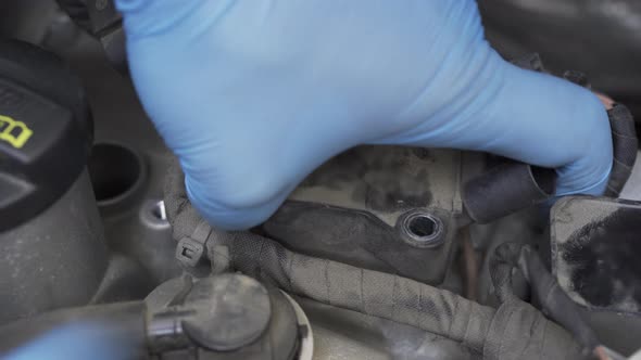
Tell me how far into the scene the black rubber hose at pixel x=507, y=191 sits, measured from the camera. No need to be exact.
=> Approximately 11 inches.
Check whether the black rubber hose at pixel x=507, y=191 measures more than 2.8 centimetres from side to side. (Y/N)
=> N.
